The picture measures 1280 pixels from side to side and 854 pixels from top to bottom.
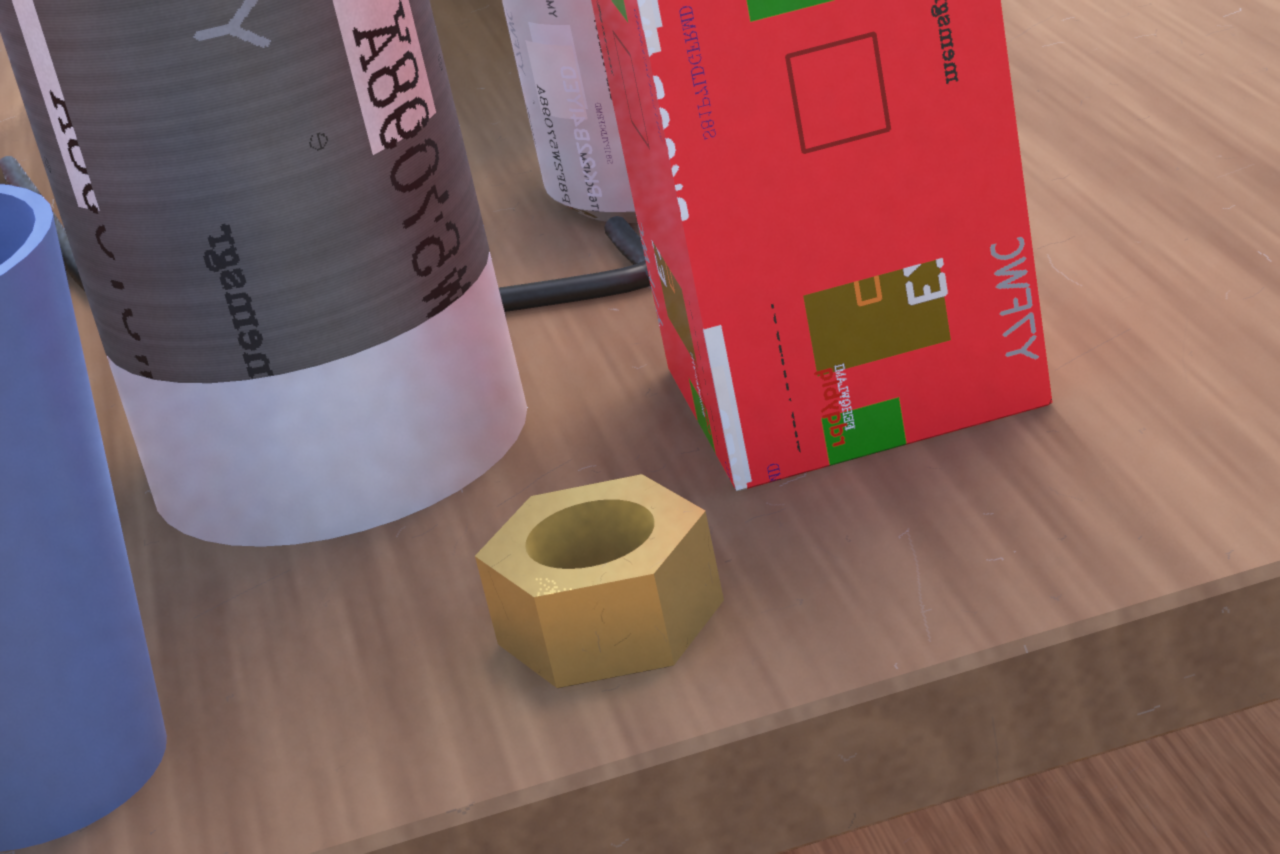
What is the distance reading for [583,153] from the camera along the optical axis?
2.064 ft

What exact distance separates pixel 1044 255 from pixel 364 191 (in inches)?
6.82

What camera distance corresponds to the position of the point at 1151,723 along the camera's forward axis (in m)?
0.446

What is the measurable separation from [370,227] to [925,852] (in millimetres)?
1126

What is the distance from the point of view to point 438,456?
520mm

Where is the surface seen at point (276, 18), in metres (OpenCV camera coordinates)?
(-0.071, -0.079, 0.469)

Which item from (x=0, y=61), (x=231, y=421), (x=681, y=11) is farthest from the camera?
(x=0, y=61)

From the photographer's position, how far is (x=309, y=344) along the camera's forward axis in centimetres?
49.7

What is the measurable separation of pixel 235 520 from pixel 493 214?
6.77 inches

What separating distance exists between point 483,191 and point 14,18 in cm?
21.8

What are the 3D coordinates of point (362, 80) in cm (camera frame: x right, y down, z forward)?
(-5.6, -6.9, 48.4)

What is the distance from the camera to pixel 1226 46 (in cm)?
67.1

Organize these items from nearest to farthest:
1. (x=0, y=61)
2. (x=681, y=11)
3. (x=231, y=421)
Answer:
(x=681, y=11), (x=231, y=421), (x=0, y=61)

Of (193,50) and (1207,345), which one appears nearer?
(193,50)

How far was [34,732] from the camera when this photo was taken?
42.5 cm

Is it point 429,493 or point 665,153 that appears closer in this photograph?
point 665,153

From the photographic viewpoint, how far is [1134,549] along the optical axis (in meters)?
0.453

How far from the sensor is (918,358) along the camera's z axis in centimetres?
49.6

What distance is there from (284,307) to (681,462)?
3.57 inches

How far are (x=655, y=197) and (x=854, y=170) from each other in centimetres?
4.6

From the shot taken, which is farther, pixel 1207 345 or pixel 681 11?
pixel 1207 345

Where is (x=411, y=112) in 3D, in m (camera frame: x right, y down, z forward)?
(-0.047, -0.065, 0.497)

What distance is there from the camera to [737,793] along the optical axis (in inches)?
16.98
